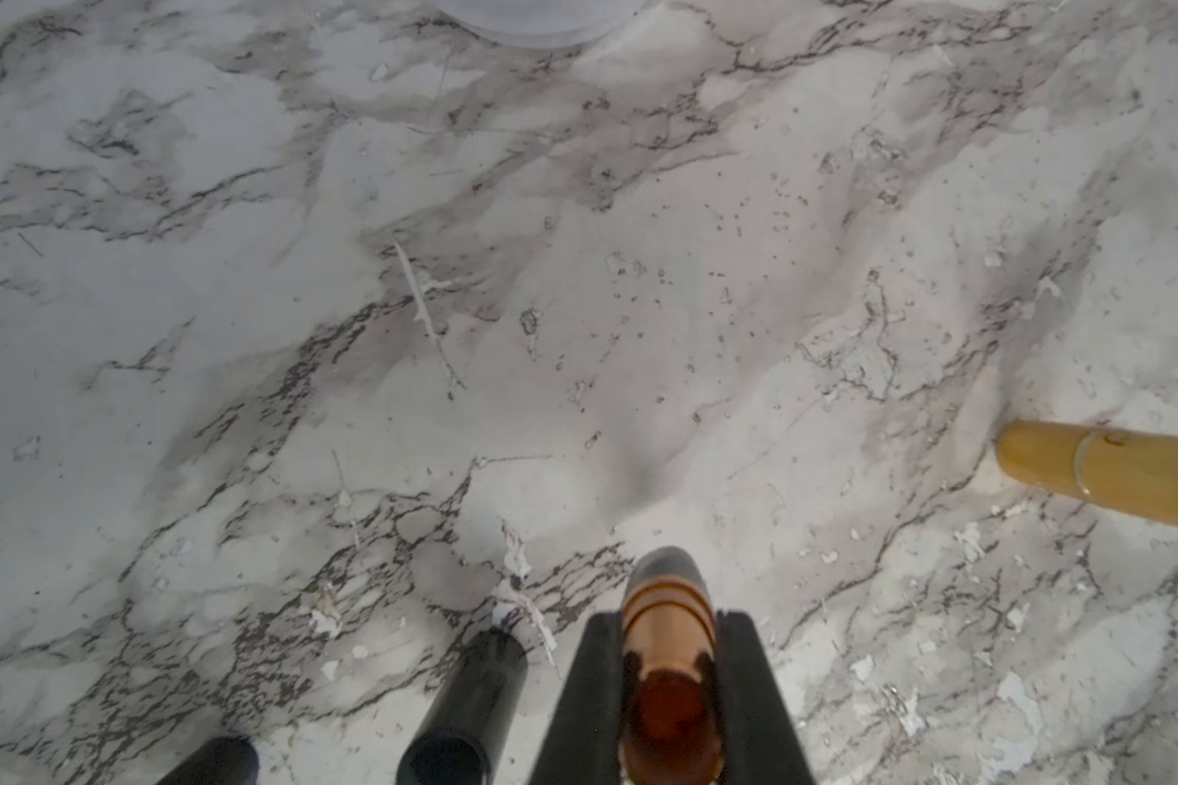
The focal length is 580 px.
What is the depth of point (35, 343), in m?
0.163
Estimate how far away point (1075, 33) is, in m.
0.192
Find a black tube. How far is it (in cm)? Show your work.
Position in the image: (445, 770)
Endpoints: (427, 714), (505, 739)
Size in the image = √((505 − 427)² + (739 − 714)²) = 82 px
Real size ≈ 1.8 cm
Depth = focal length × real size / size in the image = 580 × 1.8 / 82 = 12.7 cm
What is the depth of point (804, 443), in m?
0.175
